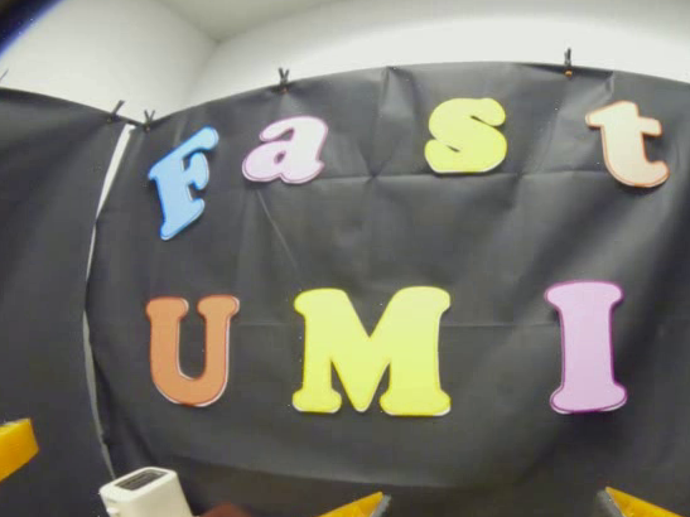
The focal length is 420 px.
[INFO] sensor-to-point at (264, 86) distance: 1.21 meters.
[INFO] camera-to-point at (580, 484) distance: 0.61 meters.
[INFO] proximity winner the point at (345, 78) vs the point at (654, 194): The point at (654, 194).
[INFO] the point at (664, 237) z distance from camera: 0.67 meters.
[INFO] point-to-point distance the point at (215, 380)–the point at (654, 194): 1.16 meters.
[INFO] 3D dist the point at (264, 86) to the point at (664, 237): 1.24 meters.
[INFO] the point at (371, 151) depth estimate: 1.00 meters.
